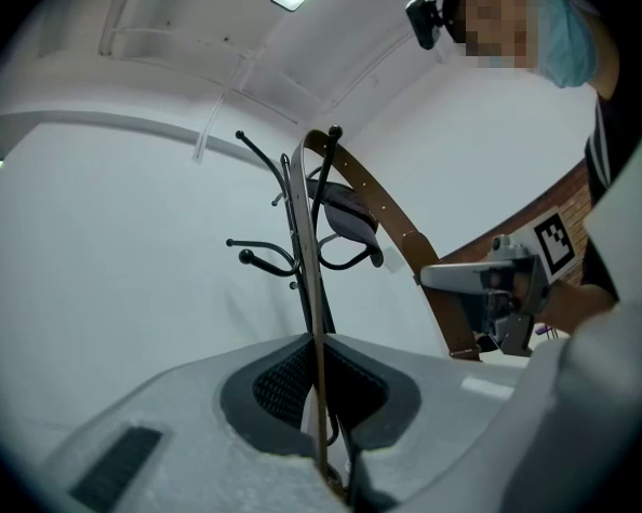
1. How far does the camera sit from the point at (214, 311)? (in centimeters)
39.8 centimeters
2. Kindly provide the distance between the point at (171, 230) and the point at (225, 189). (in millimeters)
301 millimeters
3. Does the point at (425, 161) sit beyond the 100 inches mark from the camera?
no
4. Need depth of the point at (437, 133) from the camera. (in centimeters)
123.7 centimeters
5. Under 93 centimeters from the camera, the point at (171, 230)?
yes
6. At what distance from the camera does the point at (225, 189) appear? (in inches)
24.0 inches
